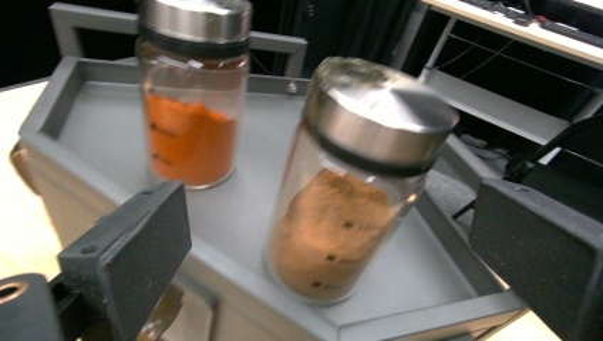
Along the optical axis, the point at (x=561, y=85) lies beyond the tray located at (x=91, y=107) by 171.9 centimetres.
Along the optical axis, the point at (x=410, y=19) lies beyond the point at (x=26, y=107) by 198.5 centimetres.
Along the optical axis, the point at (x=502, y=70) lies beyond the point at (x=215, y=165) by 187.8 centimetres.
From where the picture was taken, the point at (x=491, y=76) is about 214.1 centimetres away.
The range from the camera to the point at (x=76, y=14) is 24.0 centimetres.
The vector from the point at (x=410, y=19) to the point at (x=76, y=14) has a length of 253.7 centimetres.
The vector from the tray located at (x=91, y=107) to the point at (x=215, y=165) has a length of 12.5 centimetres.
